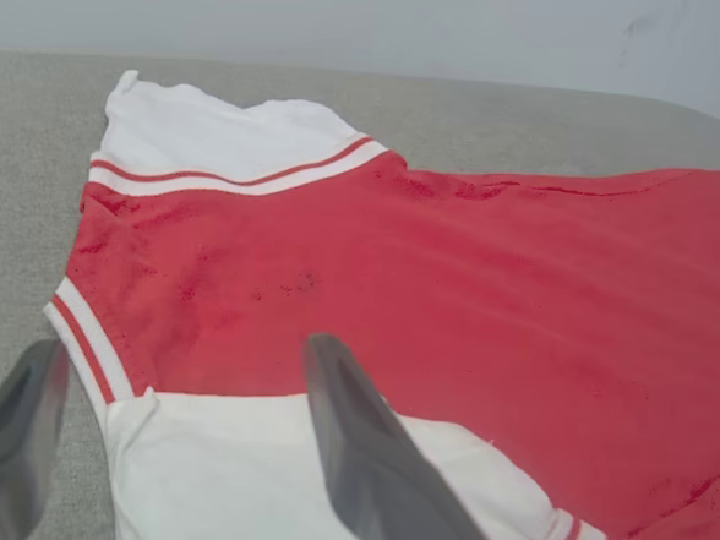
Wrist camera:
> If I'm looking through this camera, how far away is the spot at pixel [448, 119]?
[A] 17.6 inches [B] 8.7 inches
A
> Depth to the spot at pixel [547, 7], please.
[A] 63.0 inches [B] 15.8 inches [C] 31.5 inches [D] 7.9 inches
C
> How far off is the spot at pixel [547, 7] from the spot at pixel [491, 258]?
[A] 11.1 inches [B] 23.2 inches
B
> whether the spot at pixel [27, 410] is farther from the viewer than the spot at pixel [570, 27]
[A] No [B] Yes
A
